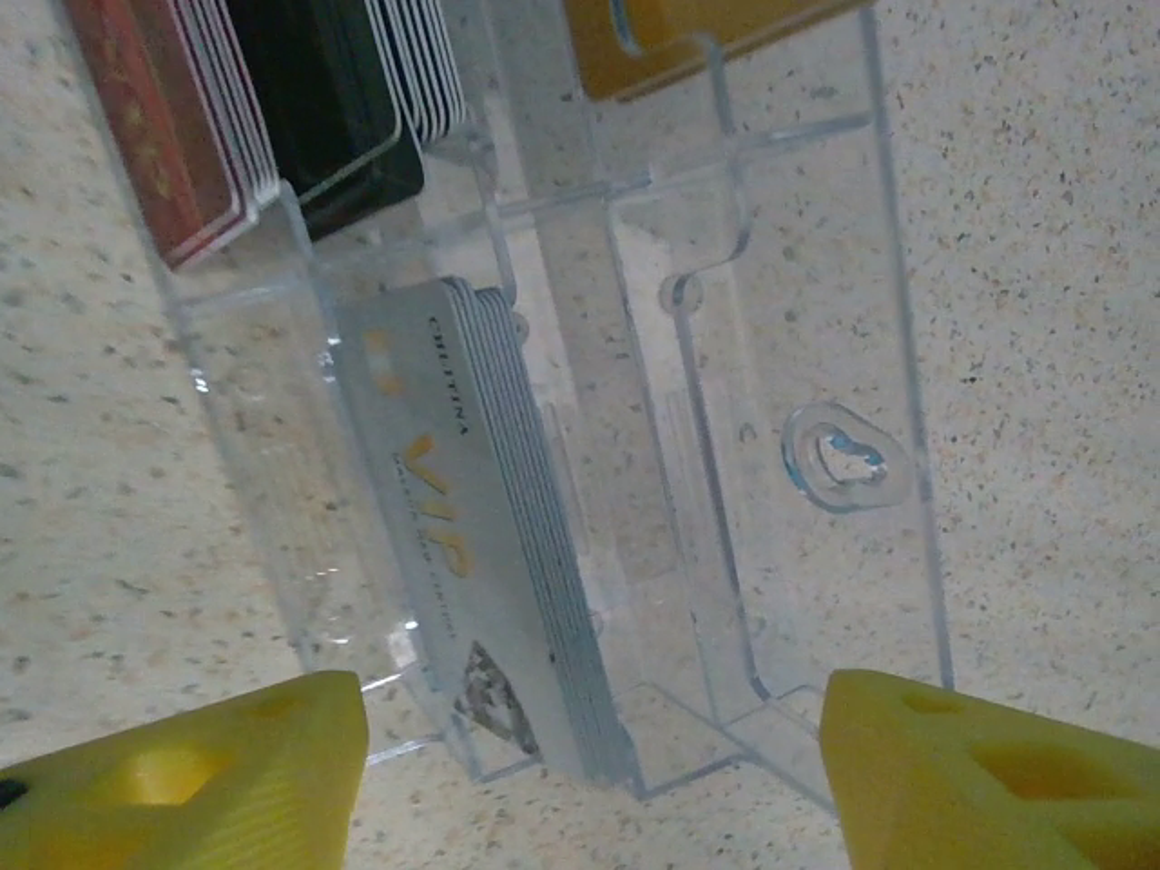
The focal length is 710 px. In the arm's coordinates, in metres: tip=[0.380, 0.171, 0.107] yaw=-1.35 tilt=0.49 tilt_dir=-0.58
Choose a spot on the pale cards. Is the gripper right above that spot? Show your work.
Pale cards: pixel (475, 562)
Where the gripper would land: (551, 652)
Gap right in the picture ≈ -0.009 m
Gap up in the picture ≈ 0.012 m
Picture right, in the arm's axes = (cos(yaw), sin(yaw)) = (cos(-1.35), sin(-1.35)) = (0.219, -0.976)
Picture up, in the arm's axes = (-sin(yaw), cos(yaw)) = (0.976, 0.219)
Move = gap right × picture right + gap up × picture up = -0.009 × (0.219, -0.976) + 0.012 × (0.976, 0.219) = (0.010, 0.011) m
Goal = tip + move = (0.380, 0.171) + (0.010, 0.011) = (0.390, 0.182) m
Length of the move = √(0.010² + 0.011²) = 0.015 m
Lined up (within 0.02 m)? 0.015 < 0.02, so yes
